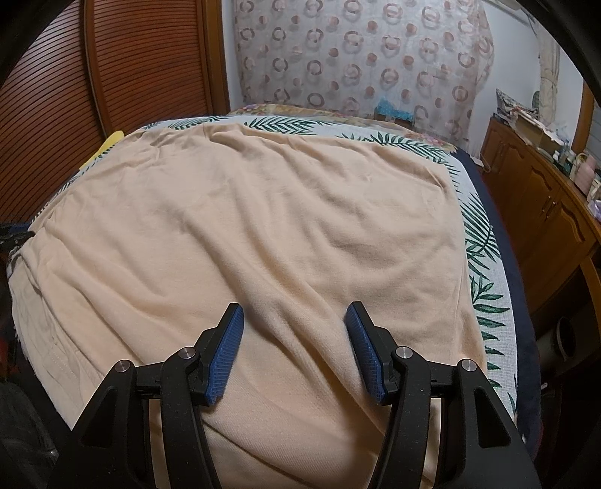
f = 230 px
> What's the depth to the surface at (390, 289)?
Depth: 11.9 centimetres.
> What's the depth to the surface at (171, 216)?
Depth: 18.0 centimetres.
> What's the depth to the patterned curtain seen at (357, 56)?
Depth: 137.1 centimetres.
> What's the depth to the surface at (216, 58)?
Depth: 149.2 centimetres.
